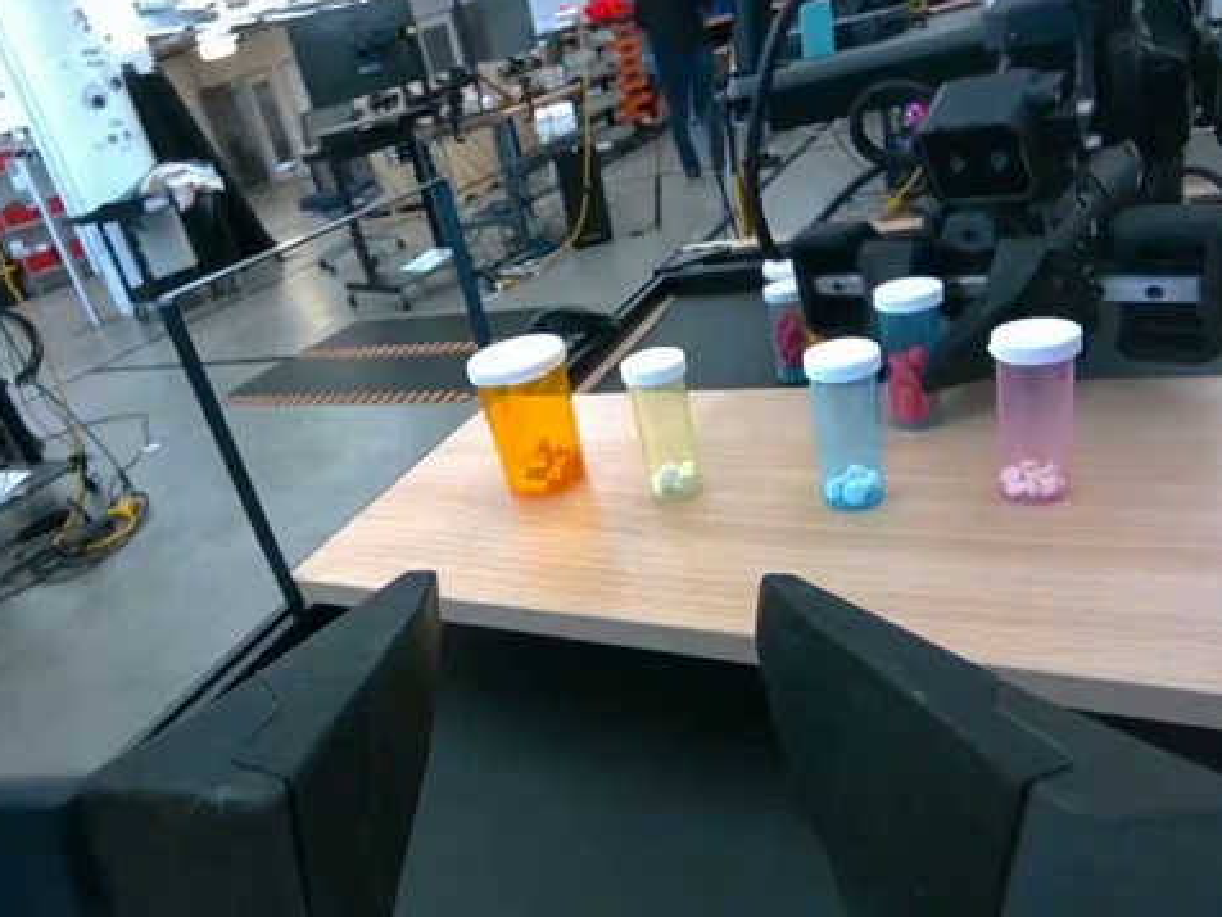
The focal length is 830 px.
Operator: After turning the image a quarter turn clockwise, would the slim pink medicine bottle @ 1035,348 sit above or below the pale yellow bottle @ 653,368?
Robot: below
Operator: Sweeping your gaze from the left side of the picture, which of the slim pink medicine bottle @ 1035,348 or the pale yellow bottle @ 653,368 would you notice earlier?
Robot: the pale yellow bottle
